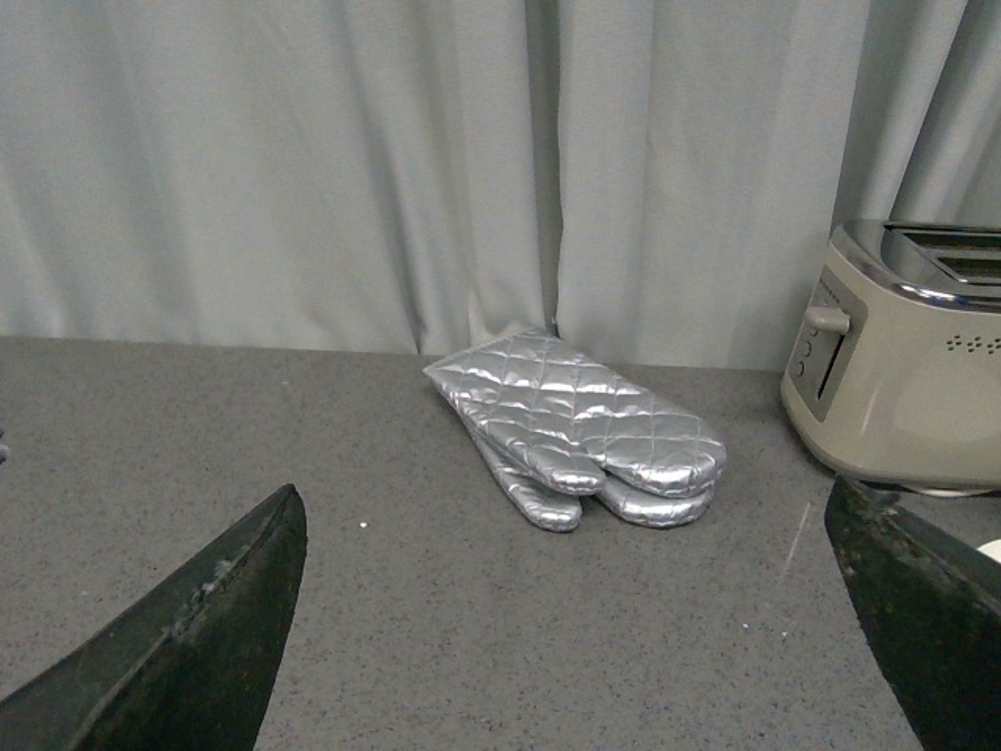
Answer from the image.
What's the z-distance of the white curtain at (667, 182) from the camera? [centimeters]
about 58.9 centimeters

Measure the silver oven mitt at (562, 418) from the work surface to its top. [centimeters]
about 5.0 centimeters

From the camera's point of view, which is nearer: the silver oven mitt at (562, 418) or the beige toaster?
the beige toaster

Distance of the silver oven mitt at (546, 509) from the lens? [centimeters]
about 47.8 centimeters

